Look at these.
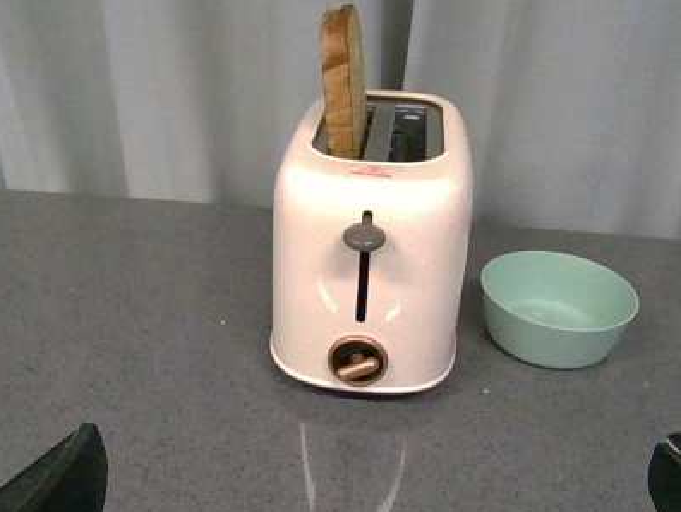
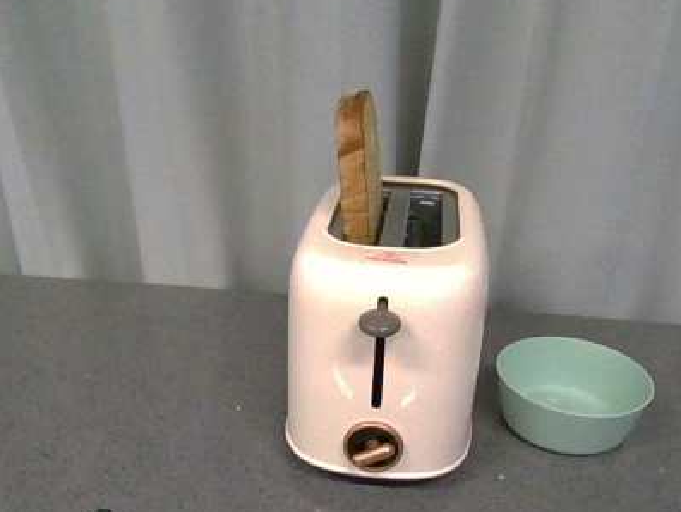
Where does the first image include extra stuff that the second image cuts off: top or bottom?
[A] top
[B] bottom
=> [B]
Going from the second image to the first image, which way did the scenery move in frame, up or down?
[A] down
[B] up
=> [B]
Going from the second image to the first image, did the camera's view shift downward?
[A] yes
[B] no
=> [A]
